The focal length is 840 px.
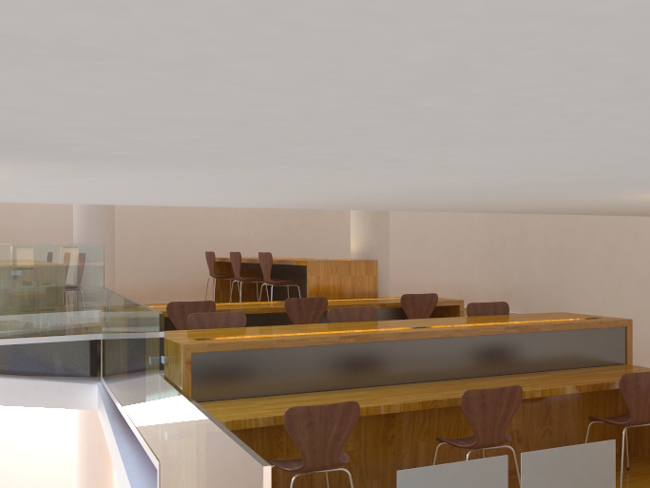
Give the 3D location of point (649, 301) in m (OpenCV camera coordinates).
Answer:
(2.95, 0.52, 7.48)

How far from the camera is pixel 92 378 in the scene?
7.58 metres

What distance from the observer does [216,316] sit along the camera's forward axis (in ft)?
18.1

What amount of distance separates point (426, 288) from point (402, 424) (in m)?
6.18

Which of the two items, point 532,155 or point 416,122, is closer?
point 416,122

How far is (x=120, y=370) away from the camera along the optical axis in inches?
241

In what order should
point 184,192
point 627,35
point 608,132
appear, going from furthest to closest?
point 184,192, point 608,132, point 627,35

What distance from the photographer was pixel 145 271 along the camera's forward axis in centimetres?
1125

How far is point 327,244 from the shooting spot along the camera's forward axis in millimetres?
12312

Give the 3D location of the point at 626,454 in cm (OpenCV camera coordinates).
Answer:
(191, 133, 523)

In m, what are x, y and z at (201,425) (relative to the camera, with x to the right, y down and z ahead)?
(-0.49, 0.73, 3.41)

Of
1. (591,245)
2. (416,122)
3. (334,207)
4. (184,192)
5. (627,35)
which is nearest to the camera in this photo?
(627,35)

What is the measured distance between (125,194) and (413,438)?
11.2 ft

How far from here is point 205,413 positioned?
11.1 feet

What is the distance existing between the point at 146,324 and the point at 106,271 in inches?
178

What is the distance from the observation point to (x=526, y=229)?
9.12 m

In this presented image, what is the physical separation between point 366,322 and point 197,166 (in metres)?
4.48

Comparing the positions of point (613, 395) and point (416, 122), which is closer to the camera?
point (416, 122)

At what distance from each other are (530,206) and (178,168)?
150 cm

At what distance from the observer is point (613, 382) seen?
503 cm

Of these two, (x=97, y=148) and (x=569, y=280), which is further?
(x=569, y=280)

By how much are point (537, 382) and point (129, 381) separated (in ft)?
8.61

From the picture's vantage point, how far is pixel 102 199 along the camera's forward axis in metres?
2.22
